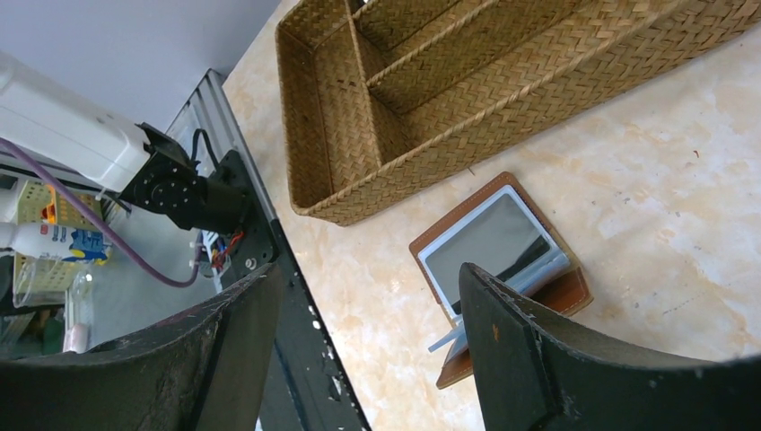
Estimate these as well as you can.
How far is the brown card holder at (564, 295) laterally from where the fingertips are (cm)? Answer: 12.3 to the right
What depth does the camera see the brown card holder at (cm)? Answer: 25.0
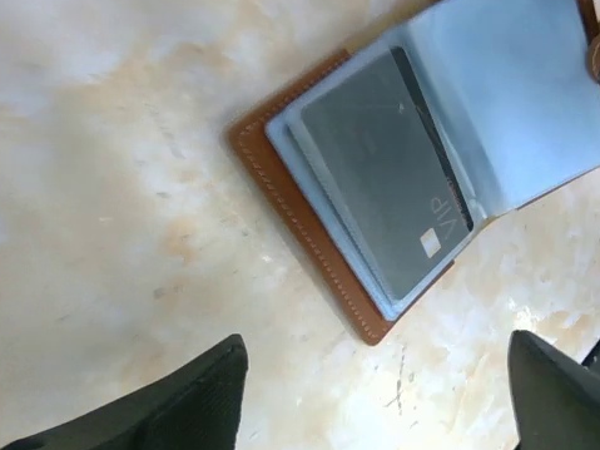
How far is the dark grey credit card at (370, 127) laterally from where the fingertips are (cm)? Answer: 0.4 to the left
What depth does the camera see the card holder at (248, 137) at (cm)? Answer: 18.2
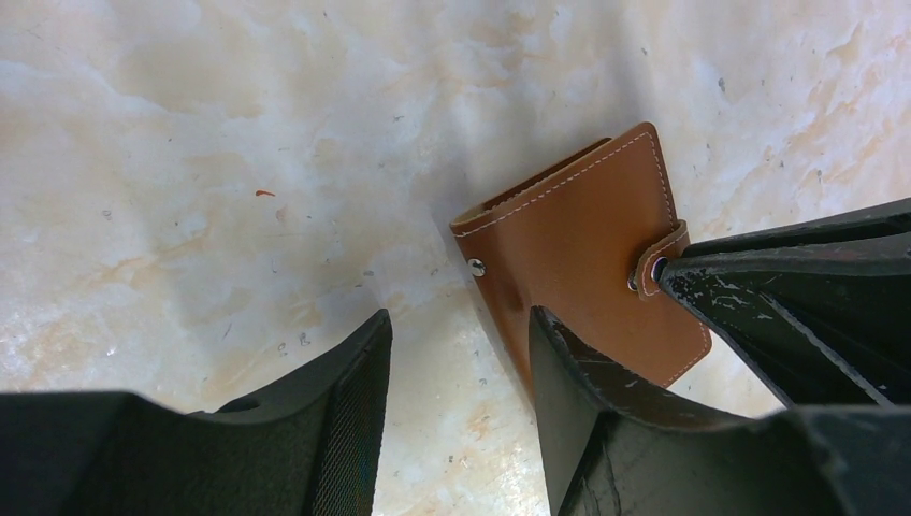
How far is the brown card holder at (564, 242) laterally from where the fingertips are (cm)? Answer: 3.5 to the right
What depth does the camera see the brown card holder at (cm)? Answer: 16.0
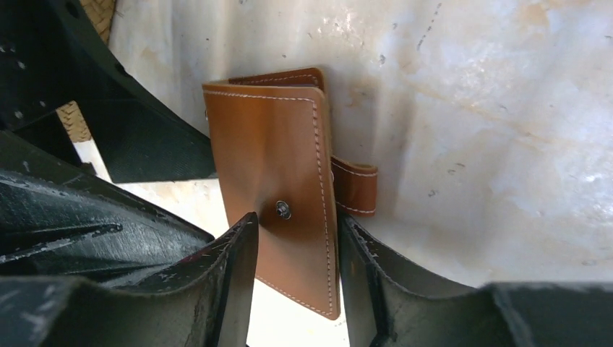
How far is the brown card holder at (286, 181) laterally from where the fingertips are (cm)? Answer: 0.5 to the left
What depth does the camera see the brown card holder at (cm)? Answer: 13.3
